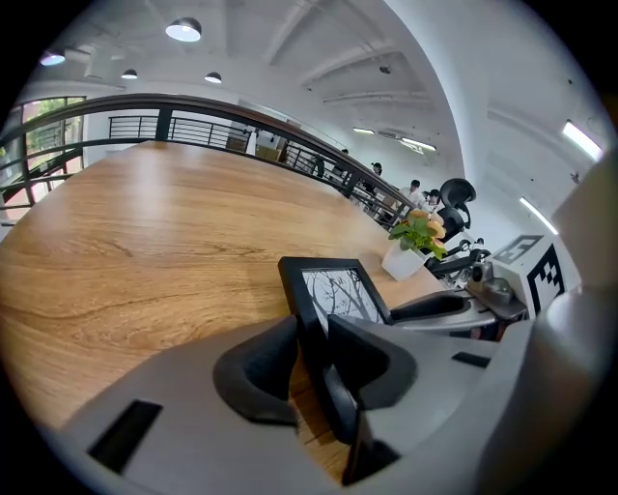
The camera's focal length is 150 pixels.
Query: The spot at pixel column 330, row 189 is how far from the camera?
(A) 79.8 cm (B) 51.1 cm (C) 124.6 cm
Result: A
Query: how much behind the spot at pixel column 183, row 307 is the spot at pixel column 258, row 114
(A) 209.7 cm (B) 444.2 cm (C) 46.8 cm (D) 99.0 cm
Result: C
Query: Which has the larger depth value, the spot at pixel column 406, row 137 or the spot at pixel column 201, row 253?
(A) the spot at pixel column 201, row 253 (B) the spot at pixel column 406, row 137
Result: B
Query: Is the spot at pixel column 418, row 307 nearer the camera than the spot at pixel column 338, row 246, or is it the reverse?
(A) the spot at pixel column 418, row 307 (B) the spot at pixel column 338, row 246
Result: A
Query: Kindly provide the distance between the spot at pixel column 330, row 189 and the spot at pixel column 418, row 307.
(A) 152.1 cm (B) 76.7 cm (C) 301.5 cm
Result: B
